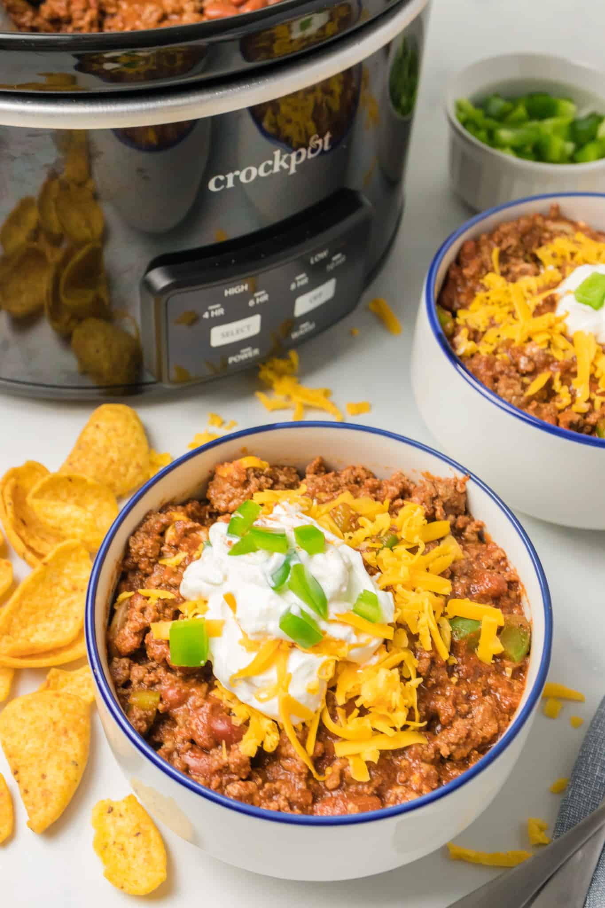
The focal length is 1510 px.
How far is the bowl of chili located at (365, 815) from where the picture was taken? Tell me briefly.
429 millimetres from the camera.

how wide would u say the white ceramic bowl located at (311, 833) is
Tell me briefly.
roughly 136 millimetres

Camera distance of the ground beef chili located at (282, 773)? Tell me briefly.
Estimated at 462 millimetres.

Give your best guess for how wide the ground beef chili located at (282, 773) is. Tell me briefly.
That'd be about 131 millimetres.

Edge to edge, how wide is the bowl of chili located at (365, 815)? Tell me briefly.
Around 138 millimetres, I'd say.

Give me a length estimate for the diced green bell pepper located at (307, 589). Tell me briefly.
Estimated 19 millimetres.

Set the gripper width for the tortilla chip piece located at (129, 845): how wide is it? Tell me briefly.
Just about 21 millimetres.

